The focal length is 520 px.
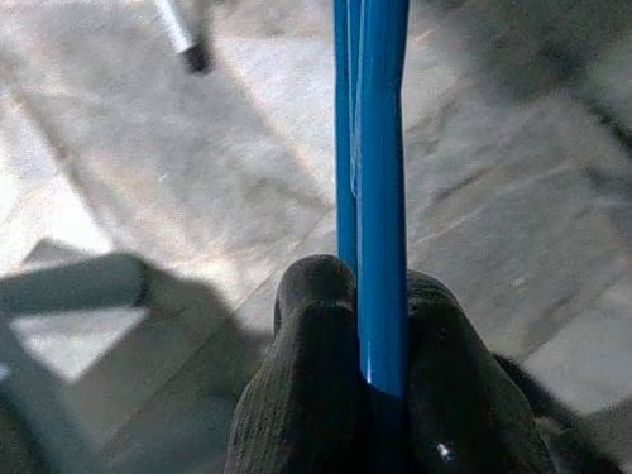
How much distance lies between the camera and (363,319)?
0.064m

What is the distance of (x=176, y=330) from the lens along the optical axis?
0.751 m

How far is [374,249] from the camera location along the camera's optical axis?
0.210ft

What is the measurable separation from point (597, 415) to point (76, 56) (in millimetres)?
893

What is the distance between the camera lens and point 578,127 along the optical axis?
0.614 meters

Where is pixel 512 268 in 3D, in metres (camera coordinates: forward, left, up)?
(0.631, -0.245, -0.040)

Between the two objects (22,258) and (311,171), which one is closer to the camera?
(311,171)

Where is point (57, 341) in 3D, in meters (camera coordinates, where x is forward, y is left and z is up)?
(0.806, 0.404, -0.165)

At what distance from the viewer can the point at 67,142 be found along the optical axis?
2.667 ft

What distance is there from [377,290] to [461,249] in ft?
2.002

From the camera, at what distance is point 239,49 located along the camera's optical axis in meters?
0.732

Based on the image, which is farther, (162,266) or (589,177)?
(162,266)

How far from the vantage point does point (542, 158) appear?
62.3 cm

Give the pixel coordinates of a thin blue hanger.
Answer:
[369,143]

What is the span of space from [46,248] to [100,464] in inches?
17.02

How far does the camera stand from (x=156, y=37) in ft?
2.524

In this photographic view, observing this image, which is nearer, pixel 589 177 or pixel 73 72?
pixel 589 177

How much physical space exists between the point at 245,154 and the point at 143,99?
187 mm
